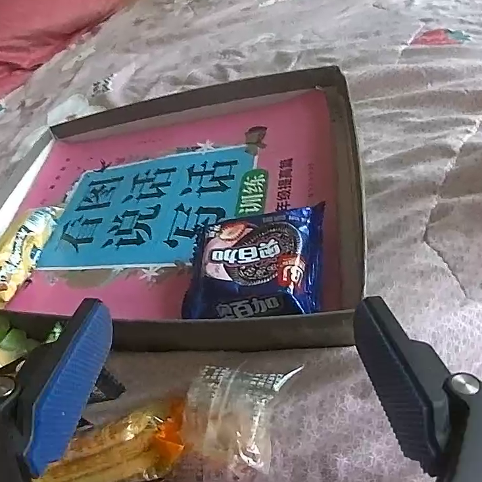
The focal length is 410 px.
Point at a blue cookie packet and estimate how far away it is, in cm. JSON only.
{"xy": [260, 263], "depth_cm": 19.2}
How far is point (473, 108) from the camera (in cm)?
26.1
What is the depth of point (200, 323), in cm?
17.1
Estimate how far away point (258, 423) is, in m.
0.141
